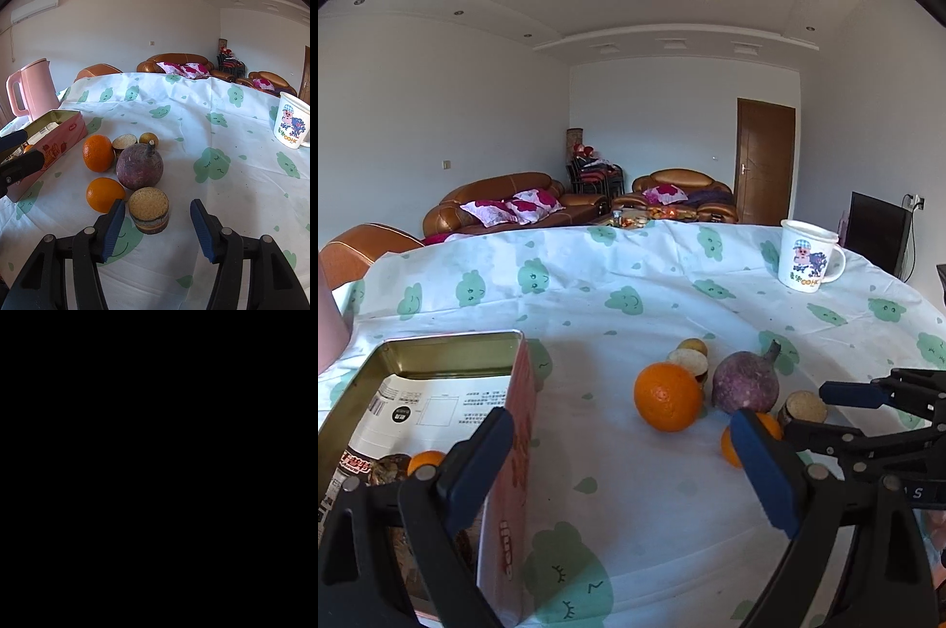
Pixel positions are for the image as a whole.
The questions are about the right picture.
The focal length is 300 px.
- how far away is the tin seen at 436,401 from the camera in this shot
[a] 12.2 inches
[b] 7.7 inches
[c] 3.1 inches
[d] 4.9 inches
- b
- what is distance of the point at 831,165 to the camera
[a] 51.6 inches
[b] 97.5 inches
[c] 348.6 inches
[d] 184.4 inches
- b
- How much distance separates the camera from the point at 428,442?
[a] 28.2 inches
[b] 6.3 inches
[c] 3.0 inches
[d] 13.4 inches
- b
- From the tin seen at 436,401, how far is the point at 429,435?
[a] 1.4 inches
[b] 0.7 inches
- a
